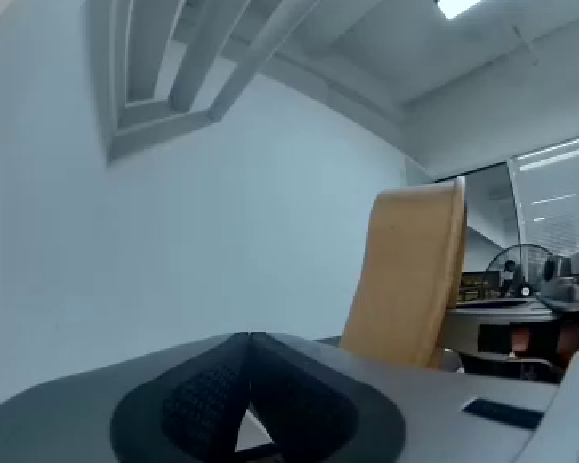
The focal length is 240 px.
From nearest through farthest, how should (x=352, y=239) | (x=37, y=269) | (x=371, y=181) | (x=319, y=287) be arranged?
(x=37, y=269) < (x=319, y=287) < (x=352, y=239) < (x=371, y=181)

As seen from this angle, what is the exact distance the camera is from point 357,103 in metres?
2.82

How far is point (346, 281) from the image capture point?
6.478ft

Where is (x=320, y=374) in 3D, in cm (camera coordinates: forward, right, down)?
(7.4, 1.1, 4.7)

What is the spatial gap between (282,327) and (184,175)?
114.1 cm

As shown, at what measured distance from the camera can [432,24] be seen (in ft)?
7.67

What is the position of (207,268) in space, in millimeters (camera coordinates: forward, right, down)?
(1289, -456, 211)

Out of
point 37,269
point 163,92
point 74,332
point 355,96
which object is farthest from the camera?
point 355,96

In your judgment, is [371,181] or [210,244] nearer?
[210,244]

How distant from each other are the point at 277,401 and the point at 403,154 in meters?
3.52

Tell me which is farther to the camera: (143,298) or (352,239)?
(352,239)

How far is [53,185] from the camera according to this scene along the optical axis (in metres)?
0.49

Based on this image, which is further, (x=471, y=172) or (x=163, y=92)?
(x=471, y=172)

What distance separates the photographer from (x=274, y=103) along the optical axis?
1.77 m

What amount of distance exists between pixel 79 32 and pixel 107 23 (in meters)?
0.20

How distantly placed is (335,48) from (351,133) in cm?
155.6

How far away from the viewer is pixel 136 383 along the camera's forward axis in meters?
0.06

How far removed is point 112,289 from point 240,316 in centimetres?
72.9

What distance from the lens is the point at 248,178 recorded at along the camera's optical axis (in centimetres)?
153.5

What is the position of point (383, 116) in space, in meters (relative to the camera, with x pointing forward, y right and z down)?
(3.173, 1.362, -1.600)

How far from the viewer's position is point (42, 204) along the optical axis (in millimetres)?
483

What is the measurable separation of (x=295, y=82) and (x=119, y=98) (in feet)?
5.58

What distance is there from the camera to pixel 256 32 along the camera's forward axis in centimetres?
196.1
